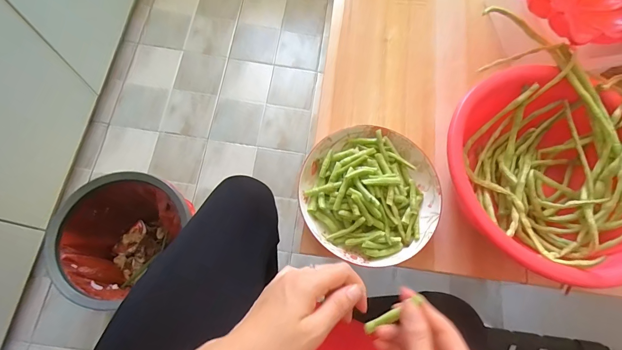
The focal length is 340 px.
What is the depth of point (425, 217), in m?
0.40
